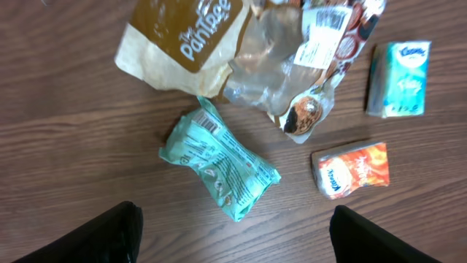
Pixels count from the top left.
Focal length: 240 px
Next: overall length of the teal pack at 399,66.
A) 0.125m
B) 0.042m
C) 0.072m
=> C) 0.072m
